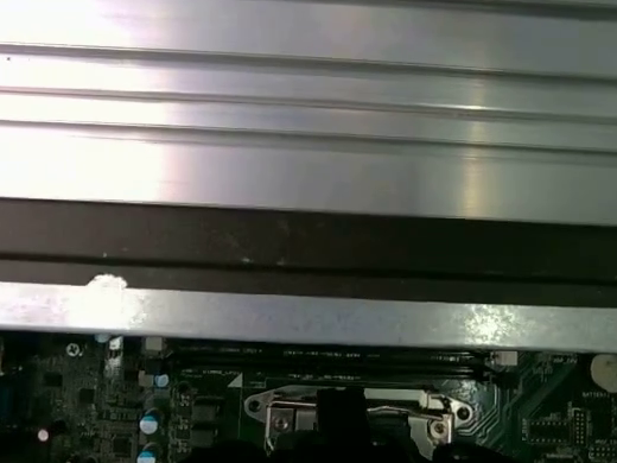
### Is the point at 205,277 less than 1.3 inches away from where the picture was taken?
No

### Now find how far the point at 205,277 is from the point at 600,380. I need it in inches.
8.5 inches

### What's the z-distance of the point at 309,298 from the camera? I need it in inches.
2.6 inches

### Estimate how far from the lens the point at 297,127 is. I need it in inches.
9.6 inches

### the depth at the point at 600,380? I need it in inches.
8.3 inches

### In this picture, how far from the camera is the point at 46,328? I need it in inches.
2.6 inches

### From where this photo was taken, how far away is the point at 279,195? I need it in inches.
9.5 inches

